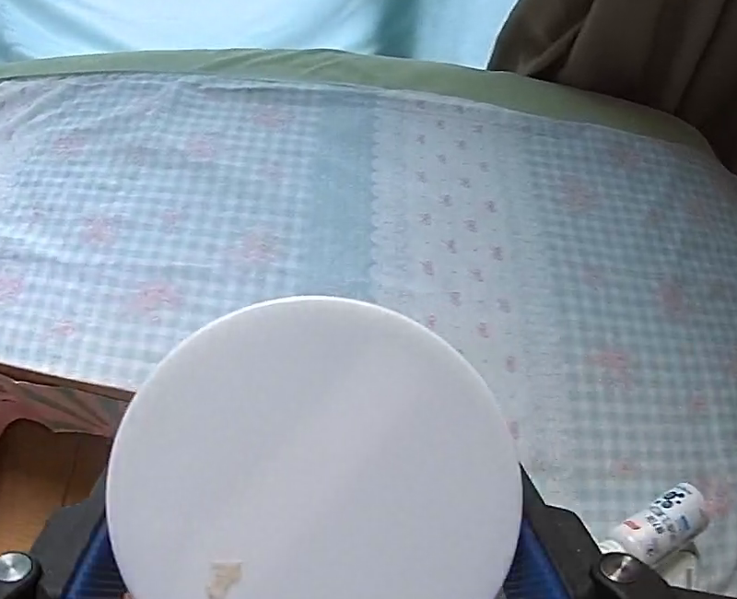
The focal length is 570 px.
distance camera to pixel (578, 404) = 18.6 inches
pixel (350, 439) camera depth = 3.4 inches
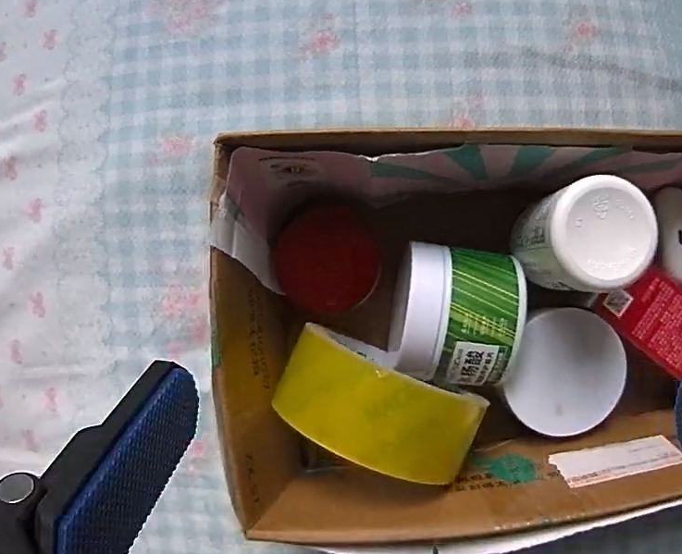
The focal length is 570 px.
distance camera to pixel (48, 190) = 13.2 inches
pixel (348, 151) camera depth = 9.3 inches
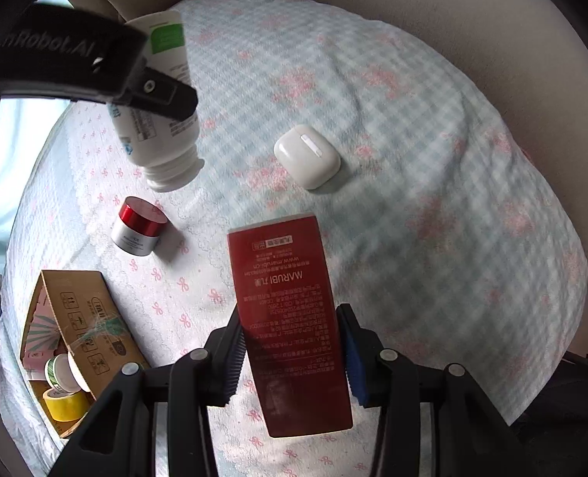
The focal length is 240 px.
distance camera to pixel (270, 116) = 8.5 inches
pixel (108, 237) camera depth = 9.4 inches
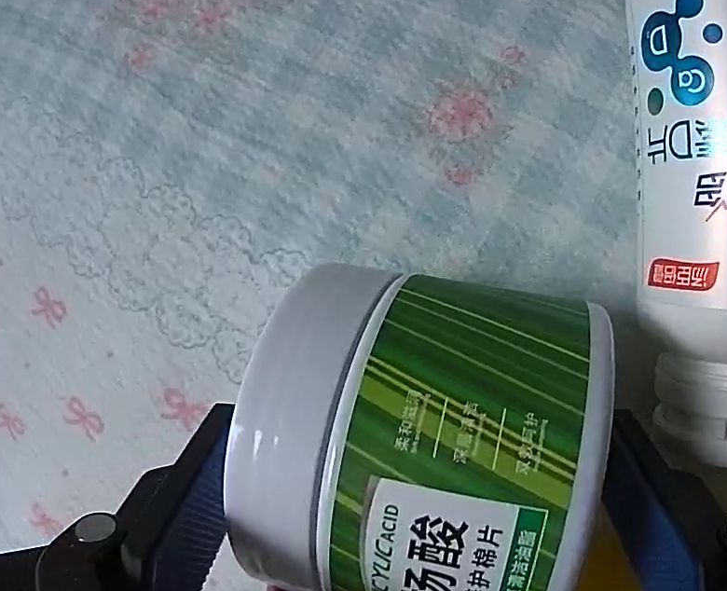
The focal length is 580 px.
distance camera to pixel (440, 317) = 3.5 inches
pixel (181, 338) camera depth = 6.1 inches
